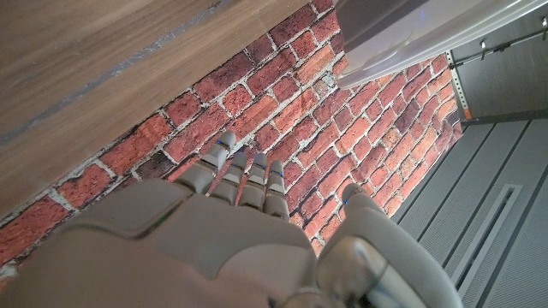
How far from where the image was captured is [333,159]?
0.704 meters

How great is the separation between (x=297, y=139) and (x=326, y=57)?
0.286 meters

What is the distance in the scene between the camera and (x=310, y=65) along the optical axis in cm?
64.6

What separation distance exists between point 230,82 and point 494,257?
1.694m

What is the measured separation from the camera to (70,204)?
450mm

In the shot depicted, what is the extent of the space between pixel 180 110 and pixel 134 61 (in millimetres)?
262

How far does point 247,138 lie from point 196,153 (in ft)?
0.502

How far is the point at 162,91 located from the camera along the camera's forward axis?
0.415m

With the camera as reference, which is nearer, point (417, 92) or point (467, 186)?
point (417, 92)

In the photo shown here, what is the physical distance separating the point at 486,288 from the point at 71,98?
177.9 cm

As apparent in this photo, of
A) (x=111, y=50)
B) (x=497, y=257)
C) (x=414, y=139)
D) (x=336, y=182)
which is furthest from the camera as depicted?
(x=497, y=257)

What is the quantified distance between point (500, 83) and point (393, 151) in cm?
174.0

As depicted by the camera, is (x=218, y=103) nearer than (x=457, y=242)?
Yes

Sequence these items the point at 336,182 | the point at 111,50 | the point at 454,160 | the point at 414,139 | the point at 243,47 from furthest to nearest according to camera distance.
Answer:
the point at 454,160 → the point at 414,139 → the point at 336,182 → the point at 243,47 → the point at 111,50

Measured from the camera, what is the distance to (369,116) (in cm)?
76.0

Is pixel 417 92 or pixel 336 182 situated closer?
pixel 336 182

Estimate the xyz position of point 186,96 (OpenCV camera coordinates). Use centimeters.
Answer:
(-24.7, -16.1, 51.5)

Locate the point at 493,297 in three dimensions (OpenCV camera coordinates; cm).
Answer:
(116.1, 67.9, 102.3)

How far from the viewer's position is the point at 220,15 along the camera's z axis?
1.033 feet

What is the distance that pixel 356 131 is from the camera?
0.735 m

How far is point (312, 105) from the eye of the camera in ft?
2.165

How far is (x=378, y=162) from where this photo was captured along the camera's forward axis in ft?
2.534

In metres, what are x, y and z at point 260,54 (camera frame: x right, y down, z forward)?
(-0.051, -0.304, 0.588)
